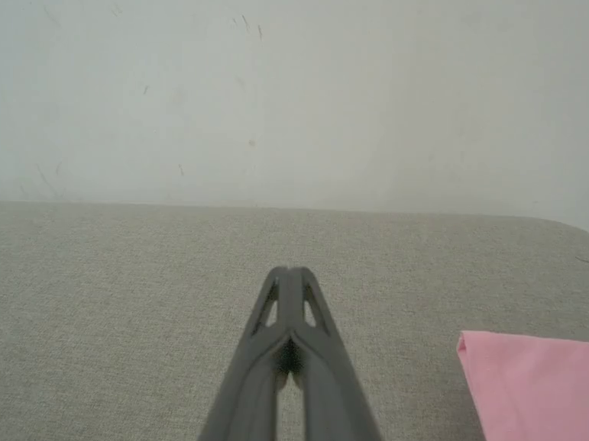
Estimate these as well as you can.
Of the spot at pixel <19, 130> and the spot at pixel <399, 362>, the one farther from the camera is the spot at pixel <19, 130>.
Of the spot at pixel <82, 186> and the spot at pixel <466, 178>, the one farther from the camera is the spot at pixel <82, 186>.
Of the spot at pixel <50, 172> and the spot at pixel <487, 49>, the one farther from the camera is the spot at pixel <50, 172>.
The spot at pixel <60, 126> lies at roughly 61.8 cm from the camera.
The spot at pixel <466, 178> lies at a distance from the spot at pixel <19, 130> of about 73.8 cm.
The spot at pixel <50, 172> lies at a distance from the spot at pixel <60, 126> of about 10.1 cm.
